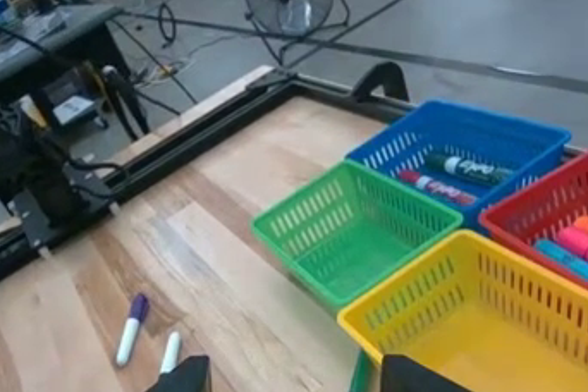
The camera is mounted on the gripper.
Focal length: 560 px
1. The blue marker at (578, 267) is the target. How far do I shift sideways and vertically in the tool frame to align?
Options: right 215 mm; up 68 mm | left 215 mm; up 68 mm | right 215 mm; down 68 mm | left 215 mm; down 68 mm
right 215 mm; down 68 mm
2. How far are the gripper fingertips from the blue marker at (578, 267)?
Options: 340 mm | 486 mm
340 mm
